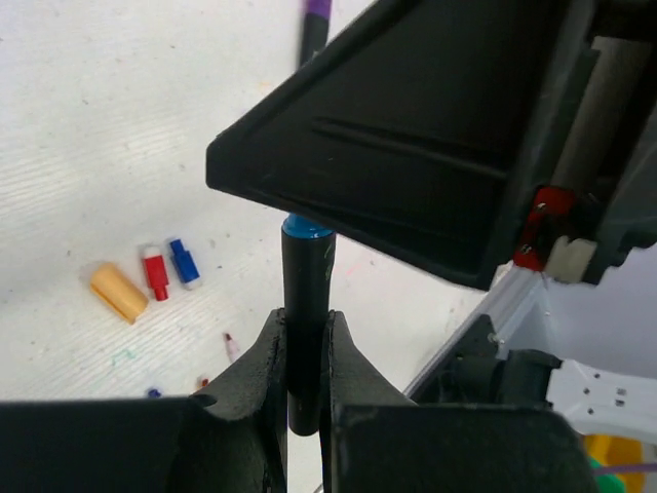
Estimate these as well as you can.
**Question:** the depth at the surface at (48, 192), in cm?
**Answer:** 25.9 centimeters.

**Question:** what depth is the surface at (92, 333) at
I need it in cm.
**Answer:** 27.4 centimeters.

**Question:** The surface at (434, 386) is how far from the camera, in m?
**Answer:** 0.497 meters.

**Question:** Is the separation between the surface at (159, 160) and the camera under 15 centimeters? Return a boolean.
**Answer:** False

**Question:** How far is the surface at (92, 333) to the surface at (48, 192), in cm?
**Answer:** 9.8 centimeters.

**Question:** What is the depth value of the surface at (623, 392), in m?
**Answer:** 0.370 meters.

